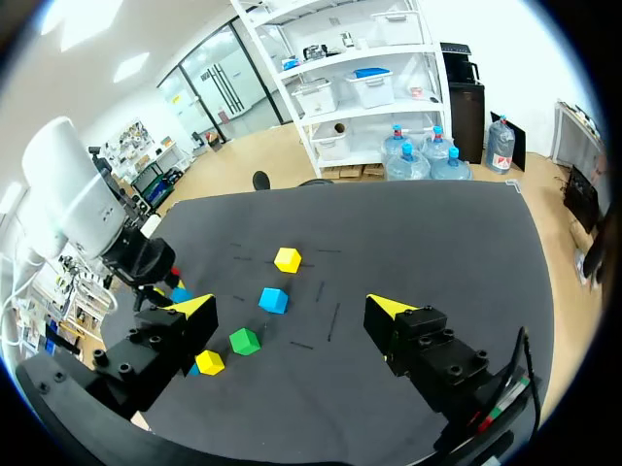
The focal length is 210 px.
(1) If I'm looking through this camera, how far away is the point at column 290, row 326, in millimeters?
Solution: 277 mm from the camera.
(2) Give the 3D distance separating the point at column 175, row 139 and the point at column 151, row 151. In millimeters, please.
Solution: 722 mm
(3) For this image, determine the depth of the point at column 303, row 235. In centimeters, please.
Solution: The point at column 303, row 235 sits about 39.1 cm away.
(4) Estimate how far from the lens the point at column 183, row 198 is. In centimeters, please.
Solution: It's 298.8 cm away.
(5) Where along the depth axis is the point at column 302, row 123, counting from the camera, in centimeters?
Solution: That's 141.7 cm.
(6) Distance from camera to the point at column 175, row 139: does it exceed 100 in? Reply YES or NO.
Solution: YES
